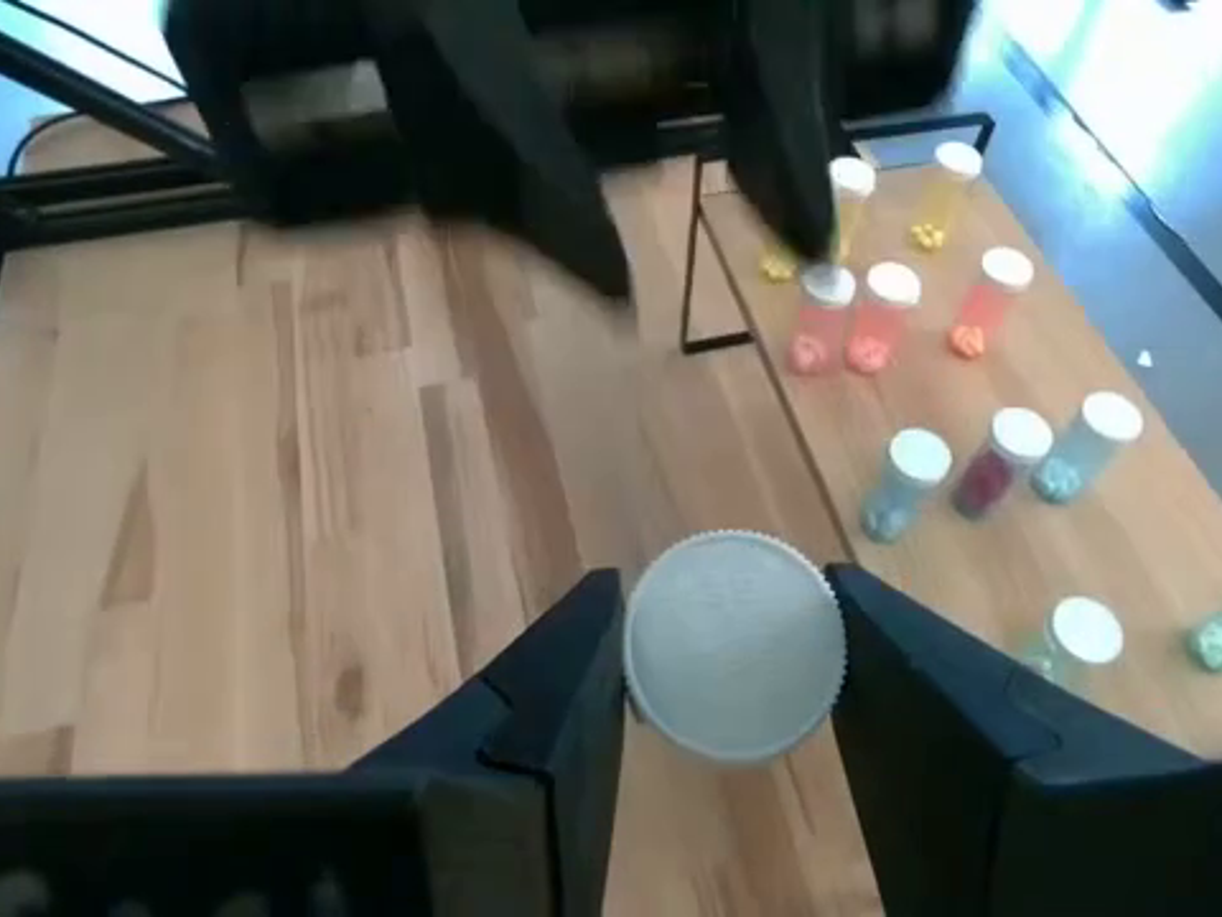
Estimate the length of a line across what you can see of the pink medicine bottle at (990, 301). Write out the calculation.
Real span ≈ 6.3 cm
Endpoints: (964, 355), (1016, 250)
Apparent span = √((1016 − 964)² + (355 − 250)²) = 117 px
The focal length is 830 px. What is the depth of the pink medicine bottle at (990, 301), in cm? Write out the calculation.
Depth = focal length × real span ÷ apparent span = 830 × 6.3 ÷ 117 = 44.7 cm
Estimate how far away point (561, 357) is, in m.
0.641
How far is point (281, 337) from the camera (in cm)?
63.9
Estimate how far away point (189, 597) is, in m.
0.520
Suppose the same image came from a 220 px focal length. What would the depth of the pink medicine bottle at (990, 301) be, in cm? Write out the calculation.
Depth = focal length × real span ÷ apparent span = 220 × 6.3 ÷ 117 = 11.8 cm
